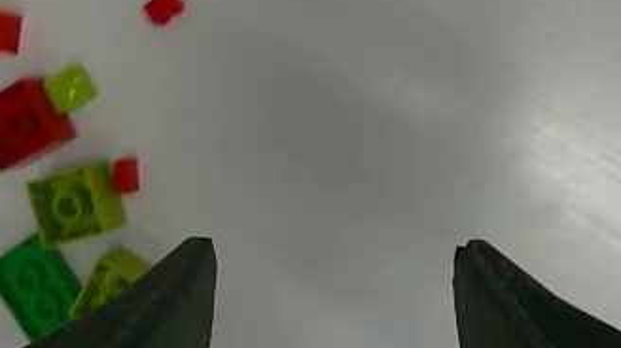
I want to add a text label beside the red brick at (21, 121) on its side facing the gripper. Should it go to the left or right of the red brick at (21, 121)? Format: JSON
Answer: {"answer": "right"}
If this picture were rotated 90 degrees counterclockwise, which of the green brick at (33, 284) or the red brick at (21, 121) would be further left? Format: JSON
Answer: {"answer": "the red brick"}
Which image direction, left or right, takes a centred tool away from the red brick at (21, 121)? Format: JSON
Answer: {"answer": "right"}
